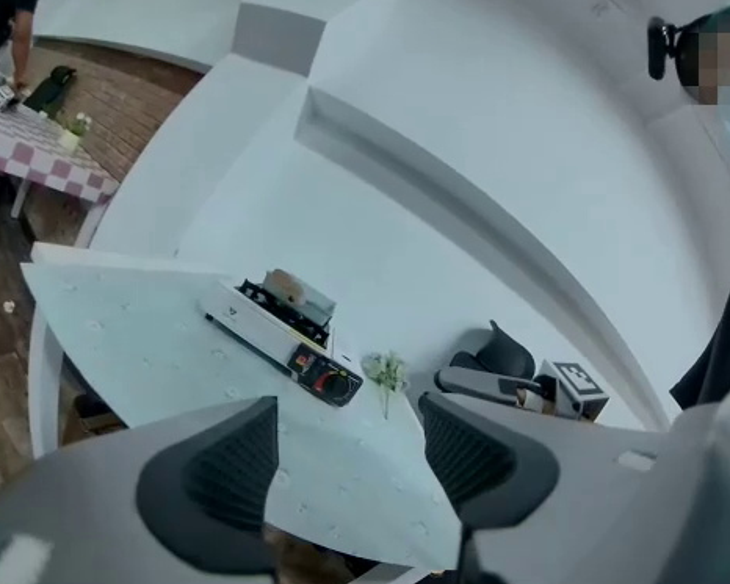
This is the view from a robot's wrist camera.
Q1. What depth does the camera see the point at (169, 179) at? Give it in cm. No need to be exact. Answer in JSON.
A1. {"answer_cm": 56}

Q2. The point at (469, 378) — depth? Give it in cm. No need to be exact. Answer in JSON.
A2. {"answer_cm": 21}

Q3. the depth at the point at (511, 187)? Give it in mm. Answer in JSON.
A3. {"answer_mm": 693}

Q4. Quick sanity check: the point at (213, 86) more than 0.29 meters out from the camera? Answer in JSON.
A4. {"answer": true}

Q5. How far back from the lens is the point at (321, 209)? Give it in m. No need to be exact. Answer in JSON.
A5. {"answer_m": 0.79}

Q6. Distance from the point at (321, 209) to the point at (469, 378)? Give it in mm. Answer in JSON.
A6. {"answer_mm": 739}

